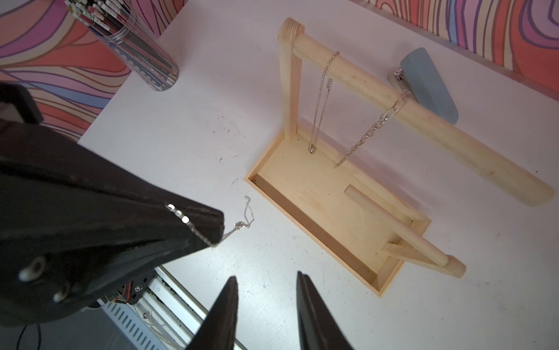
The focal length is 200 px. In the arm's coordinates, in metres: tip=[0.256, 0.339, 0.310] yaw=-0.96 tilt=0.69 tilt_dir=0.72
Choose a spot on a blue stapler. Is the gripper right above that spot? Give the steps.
Blue stapler: pixel (429, 85)
Spot straight below the gripper: (284, 237)
Error right in the picture: about 0.268 m
Error up in the picture: about 0.259 m
Picture right, in the arm's axes = (cos(yaw), sin(yaw)) = (cos(-0.96), sin(-0.96)) = (0.574, -0.819)
Picture up, in the arm's axes = (-sin(yaw), cos(yaw)) = (0.819, 0.574)
Move = error right * picture right + error up * picture up = 0.268 * (0.574, -0.819) + 0.259 * (0.819, 0.574) = (0.366, -0.071) m
Target = tip + move = (0.256, 0.339) + (0.366, -0.071) = (0.622, 0.268) m
Length of the move = sqrt(0.366^2 + (-0.071)^2) = 0.373 m
Lined up (within 0.02 m)? 0.373 >= 0.02, so no
